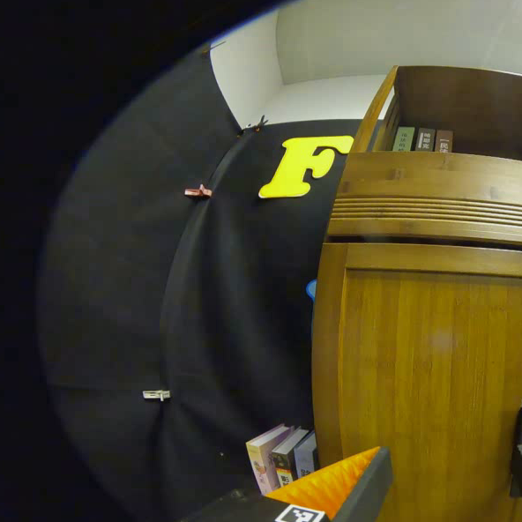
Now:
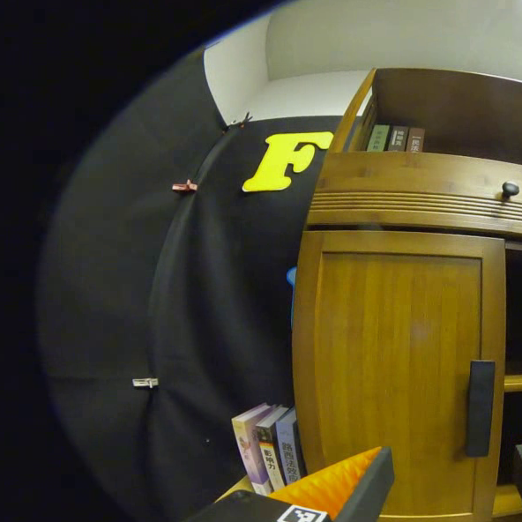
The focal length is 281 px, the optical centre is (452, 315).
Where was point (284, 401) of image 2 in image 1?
[303, 423]
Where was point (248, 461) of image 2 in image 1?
[263, 485]
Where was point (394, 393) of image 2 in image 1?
[431, 431]
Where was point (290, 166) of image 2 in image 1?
[309, 171]
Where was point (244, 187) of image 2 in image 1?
[261, 193]
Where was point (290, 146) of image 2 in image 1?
[309, 151]
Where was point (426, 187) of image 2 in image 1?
[464, 192]
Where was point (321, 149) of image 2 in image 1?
[341, 153]
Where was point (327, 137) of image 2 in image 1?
[347, 142]
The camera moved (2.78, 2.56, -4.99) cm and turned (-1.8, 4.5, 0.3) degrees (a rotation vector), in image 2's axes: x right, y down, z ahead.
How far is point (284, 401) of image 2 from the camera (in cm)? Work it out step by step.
Match in image 1: (303, 423)
Lens distortion: too large to triangulate
Estimated depth ~ 67.6 cm
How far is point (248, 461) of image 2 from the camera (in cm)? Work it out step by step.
Match in image 1: (263, 485)
Lens distortion: too large to triangulate
Estimated depth ~ 38.4 cm
